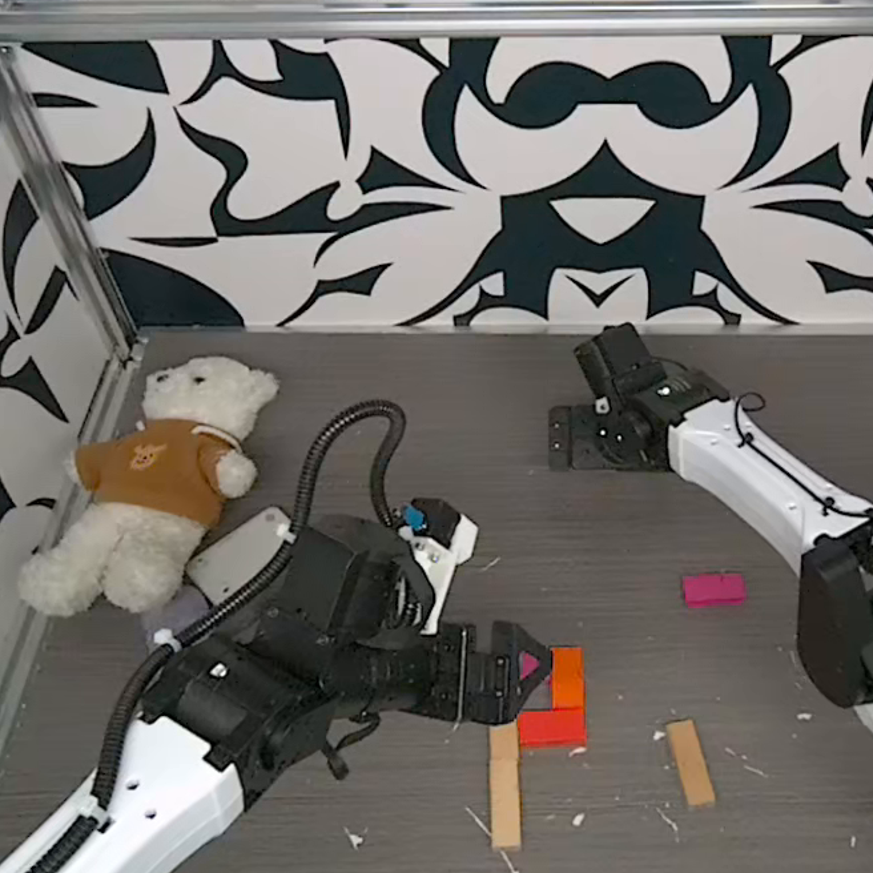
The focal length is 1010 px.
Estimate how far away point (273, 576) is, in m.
0.596
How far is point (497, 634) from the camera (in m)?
0.684
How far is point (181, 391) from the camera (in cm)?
104.1
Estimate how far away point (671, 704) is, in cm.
93.4
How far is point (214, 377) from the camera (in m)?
1.067
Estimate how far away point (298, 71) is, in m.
1.004
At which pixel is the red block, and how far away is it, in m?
(560, 727), 0.913 m
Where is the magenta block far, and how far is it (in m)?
(703, 588), 1.000 m
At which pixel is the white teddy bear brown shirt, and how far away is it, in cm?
(156, 487), 99.6 cm
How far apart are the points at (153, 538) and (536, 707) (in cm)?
38.8
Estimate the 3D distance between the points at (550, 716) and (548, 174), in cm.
57.6
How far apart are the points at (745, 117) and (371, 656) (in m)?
0.709
